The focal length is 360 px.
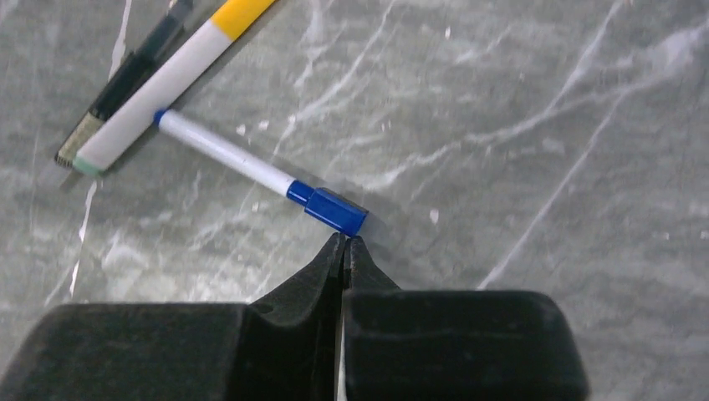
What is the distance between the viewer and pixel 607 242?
143 millimetres

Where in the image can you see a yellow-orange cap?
(242, 12)

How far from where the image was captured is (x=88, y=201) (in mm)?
177

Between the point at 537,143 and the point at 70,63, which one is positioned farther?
the point at 70,63

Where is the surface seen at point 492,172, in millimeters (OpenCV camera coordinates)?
(54, -11, 148)

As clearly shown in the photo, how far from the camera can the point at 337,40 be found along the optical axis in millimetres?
155

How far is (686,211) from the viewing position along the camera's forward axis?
138 millimetres

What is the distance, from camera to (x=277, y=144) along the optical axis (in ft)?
0.529

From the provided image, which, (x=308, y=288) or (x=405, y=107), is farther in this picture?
(x=405, y=107)

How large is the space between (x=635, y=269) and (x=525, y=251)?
0.139 feet

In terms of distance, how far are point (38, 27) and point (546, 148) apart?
0.799 ft

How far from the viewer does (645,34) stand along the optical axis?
0.451 feet

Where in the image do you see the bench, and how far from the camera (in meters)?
(544, 100), 0.144 meters

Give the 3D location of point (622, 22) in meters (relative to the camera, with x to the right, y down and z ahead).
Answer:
(0.101, -0.068, 0.138)

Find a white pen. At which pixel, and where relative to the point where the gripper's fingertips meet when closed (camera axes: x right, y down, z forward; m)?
[225, 152], offset (-0.054, -0.039, 0.010)

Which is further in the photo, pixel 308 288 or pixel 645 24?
pixel 645 24

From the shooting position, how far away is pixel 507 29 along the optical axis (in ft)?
0.474

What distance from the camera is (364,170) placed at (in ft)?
0.511

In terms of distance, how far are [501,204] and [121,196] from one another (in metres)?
0.175

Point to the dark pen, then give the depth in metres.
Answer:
[126, 79], 0.162 metres

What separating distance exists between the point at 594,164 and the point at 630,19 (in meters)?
0.057

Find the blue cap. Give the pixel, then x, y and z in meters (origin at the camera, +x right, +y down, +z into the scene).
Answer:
[334, 211], at (-0.011, 0.005, 0.150)
